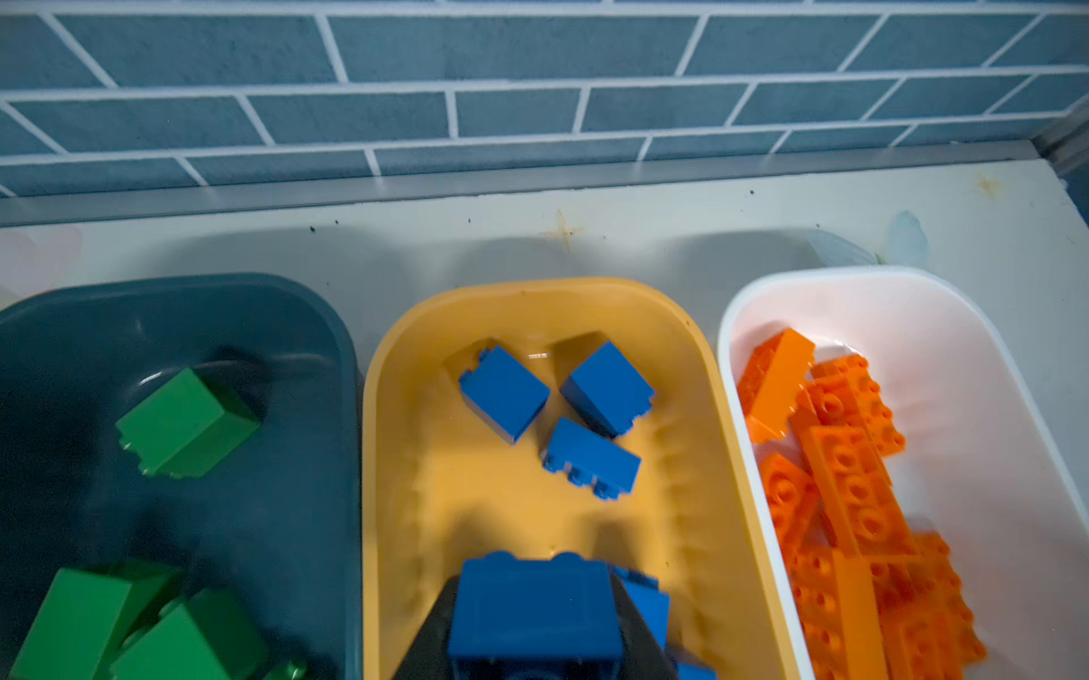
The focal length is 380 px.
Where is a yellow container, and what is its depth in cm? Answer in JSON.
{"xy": [463, 497], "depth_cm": 21.1}
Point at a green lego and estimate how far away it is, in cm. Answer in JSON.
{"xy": [190, 423], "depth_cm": 18.3}
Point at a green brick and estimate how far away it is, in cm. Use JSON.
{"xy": [206, 643], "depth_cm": 15.9}
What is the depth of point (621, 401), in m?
0.204
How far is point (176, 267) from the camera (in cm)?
23.6
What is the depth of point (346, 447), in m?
0.156
